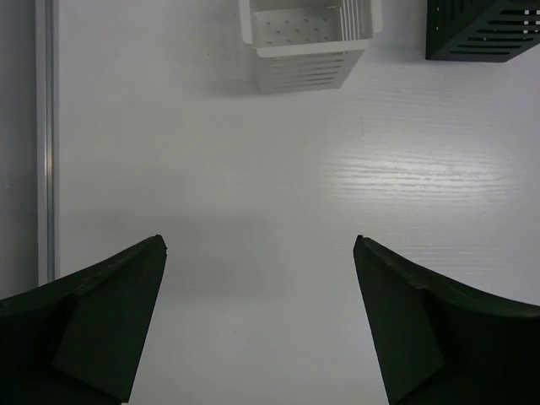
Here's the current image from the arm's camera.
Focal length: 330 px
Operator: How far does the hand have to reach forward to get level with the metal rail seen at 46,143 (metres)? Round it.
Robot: Around 0.16 meters
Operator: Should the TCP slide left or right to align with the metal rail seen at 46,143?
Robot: Left
